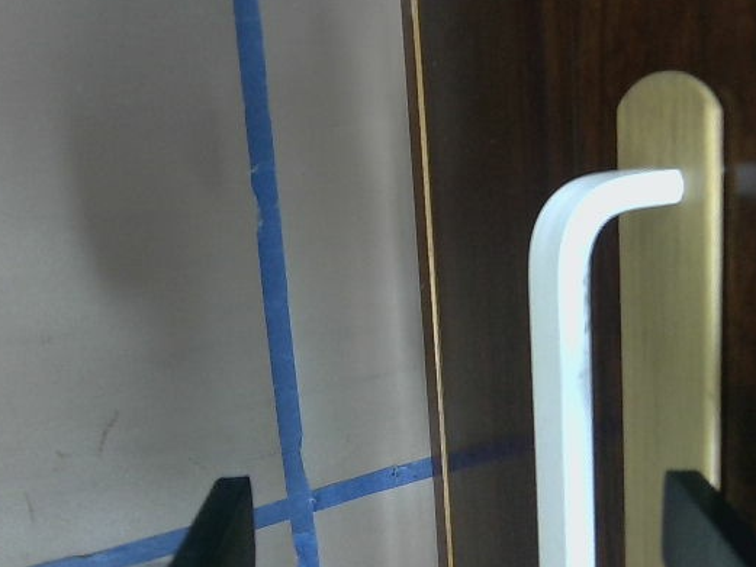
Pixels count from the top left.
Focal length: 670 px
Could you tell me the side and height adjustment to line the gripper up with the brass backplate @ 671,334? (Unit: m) right by 0.049, then up by 0.038
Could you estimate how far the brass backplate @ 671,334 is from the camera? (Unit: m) 0.153
